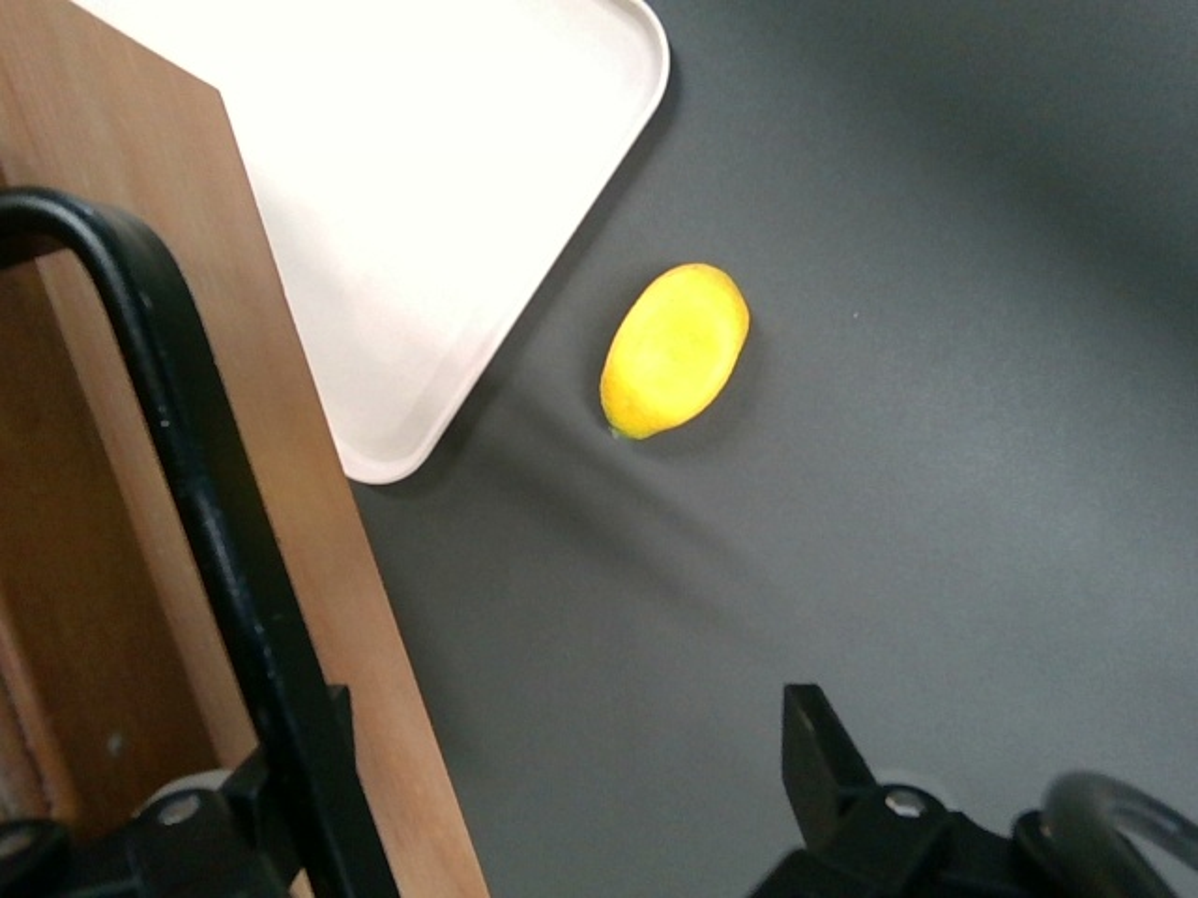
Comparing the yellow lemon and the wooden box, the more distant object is the yellow lemon.
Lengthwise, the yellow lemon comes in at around 8.5 cm.
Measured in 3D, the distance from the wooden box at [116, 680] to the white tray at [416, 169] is 29.2 cm.
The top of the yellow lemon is 3.9 cm above the work surface.
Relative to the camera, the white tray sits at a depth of 35.7 cm.
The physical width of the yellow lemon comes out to 5.4 cm.
